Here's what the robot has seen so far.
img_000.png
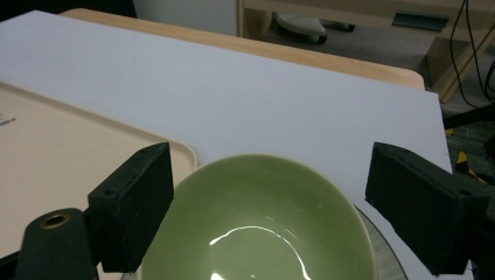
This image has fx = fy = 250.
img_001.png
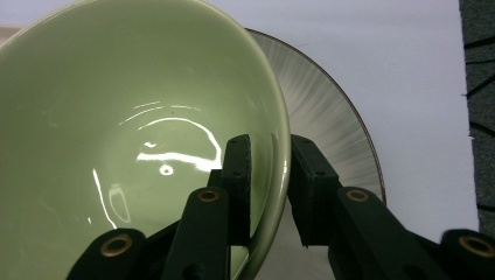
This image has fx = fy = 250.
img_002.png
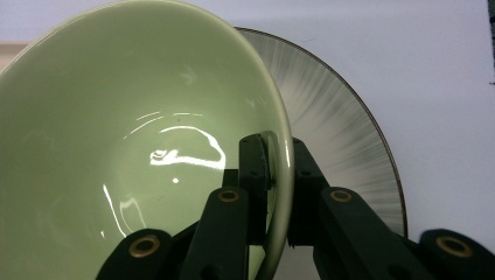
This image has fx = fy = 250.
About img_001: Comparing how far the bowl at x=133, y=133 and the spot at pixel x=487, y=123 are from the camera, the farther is the spot at pixel x=487, y=123.
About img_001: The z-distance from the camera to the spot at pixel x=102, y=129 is 12.4 cm.
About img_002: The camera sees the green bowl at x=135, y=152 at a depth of 12.7 cm.
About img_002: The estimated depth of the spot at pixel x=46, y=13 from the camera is 20.4 cm.
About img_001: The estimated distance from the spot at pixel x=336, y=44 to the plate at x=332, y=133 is 6.6 cm.
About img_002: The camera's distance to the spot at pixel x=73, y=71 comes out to 9.3 cm.
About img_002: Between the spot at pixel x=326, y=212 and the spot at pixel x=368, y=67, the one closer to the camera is the spot at pixel x=326, y=212.
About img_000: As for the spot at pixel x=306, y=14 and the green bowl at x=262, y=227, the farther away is the spot at pixel x=306, y=14.
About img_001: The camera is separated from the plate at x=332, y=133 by 12.0 cm.
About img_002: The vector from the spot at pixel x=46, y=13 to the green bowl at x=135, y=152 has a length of 17.1 cm.
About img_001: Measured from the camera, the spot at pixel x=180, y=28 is 9.3 cm away.
